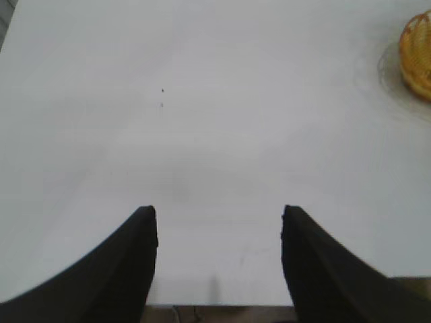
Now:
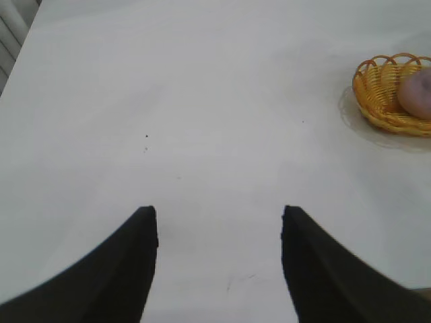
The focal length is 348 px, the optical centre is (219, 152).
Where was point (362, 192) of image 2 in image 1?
[393, 169]
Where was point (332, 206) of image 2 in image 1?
[358, 182]
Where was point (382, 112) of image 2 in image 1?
[427, 78]
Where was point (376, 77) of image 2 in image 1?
[425, 36]
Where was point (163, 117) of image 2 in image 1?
[181, 68]
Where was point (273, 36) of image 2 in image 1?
out of view
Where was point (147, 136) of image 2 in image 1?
[162, 91]
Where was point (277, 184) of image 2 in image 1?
[300, 153]
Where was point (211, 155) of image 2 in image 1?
[230, 116]
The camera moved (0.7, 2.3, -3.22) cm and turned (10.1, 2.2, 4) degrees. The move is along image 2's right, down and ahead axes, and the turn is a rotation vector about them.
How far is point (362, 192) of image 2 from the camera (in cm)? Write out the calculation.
Same point in image 1: (393, 169)
Lens distortion: small
With the camera's turn undone = (393, 169) rotated by (-10.1, -2.2, -4) degrees = (383, 219)
Disparity in y = 219 - 192 = 27 px
Pixels from centre = 219 - 152 = 67 px
Depth = (focal length * move down - pixels from centre * move ahead) / disparity = (348 * 2.3 - 67 * (-3.22)) / 27 = (800.4 - (-215.74)) / 27 = 1016.14 / 27 = 37.6 cm
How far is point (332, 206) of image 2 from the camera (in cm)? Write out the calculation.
Same point in image 1: (358, 182)
Lens distortion: small
With the camera's turn undone = (358, 182) rotated by (-10.1, -2.2, -4) degrees = (350, 235)
Disparity in y = 235 - 206 = 29 px
Pixels from centre = 235 - 152 = 83 px
Depth = (focal length * move down - pixels from centre * move ahead) / disparity = (348 * 2.3 - 83 * (-3.22)) / 29 = (800.4 - (-267.26)) / 29 = 1067.66 / 29 = 36.8 cm
